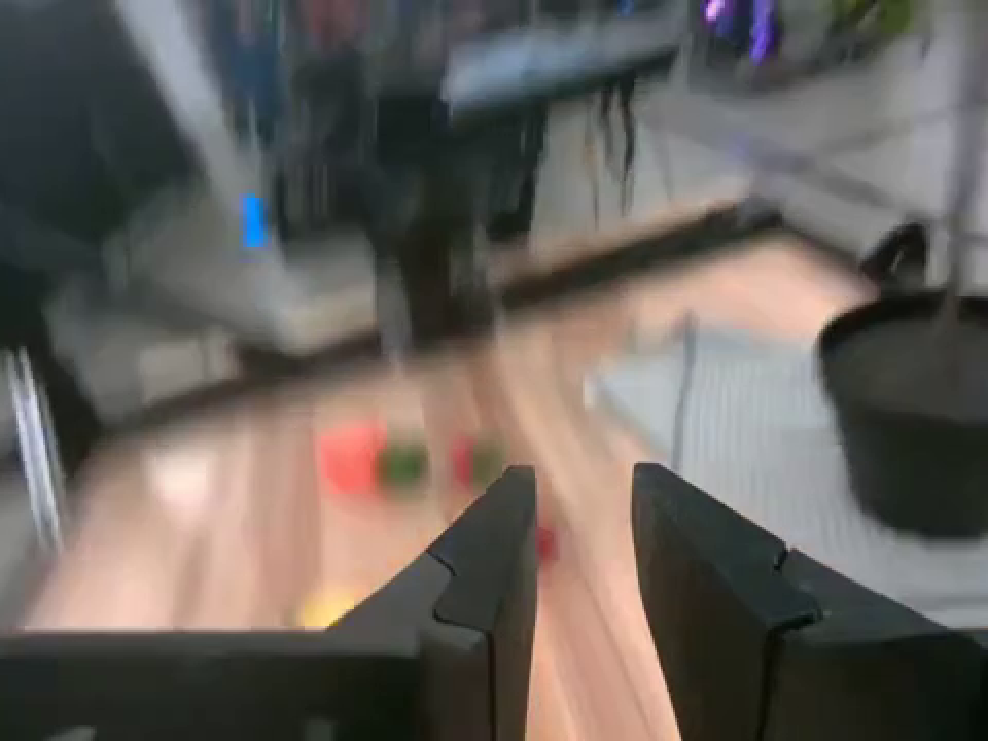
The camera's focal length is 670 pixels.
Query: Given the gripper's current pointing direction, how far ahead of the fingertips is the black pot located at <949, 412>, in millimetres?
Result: I'd say 174 mm.
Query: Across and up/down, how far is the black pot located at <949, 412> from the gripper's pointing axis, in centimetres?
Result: It's 18 cm to the right and 6 cm down.
